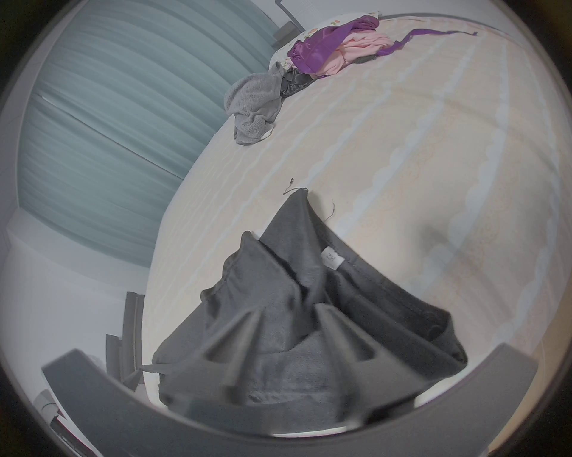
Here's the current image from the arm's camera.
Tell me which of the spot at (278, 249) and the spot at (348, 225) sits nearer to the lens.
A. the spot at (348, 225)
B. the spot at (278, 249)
A
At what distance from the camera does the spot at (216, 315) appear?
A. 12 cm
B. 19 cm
B
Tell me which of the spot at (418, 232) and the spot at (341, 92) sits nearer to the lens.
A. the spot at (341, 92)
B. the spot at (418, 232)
B
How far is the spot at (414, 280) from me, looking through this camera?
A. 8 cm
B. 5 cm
A
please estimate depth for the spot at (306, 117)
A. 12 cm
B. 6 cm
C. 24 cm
C
